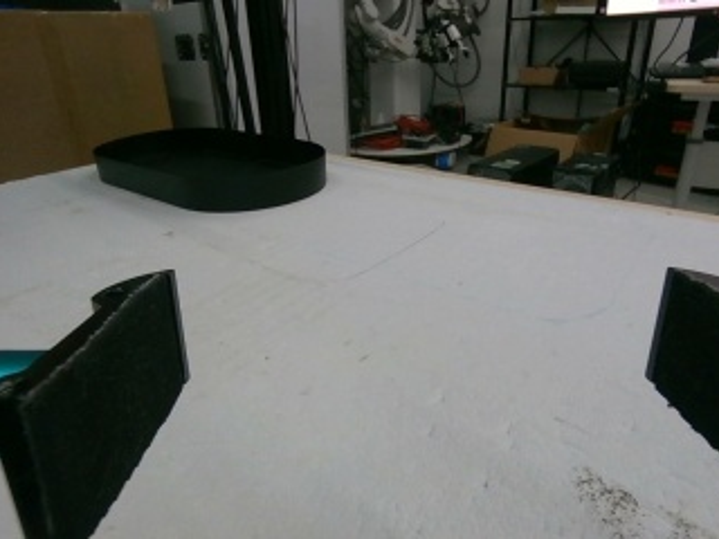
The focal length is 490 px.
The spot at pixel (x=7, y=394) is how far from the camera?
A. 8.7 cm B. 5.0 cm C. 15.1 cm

B. 5.0 cm

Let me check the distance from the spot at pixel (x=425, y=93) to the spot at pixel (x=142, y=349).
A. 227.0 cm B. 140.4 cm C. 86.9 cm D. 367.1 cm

D. 367.1 cm

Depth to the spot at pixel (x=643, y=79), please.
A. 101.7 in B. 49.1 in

A. 101.7 in

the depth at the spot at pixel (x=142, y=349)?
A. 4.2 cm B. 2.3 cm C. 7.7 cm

C. 7.7 cm

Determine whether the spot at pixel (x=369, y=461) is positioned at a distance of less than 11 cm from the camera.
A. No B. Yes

A. No

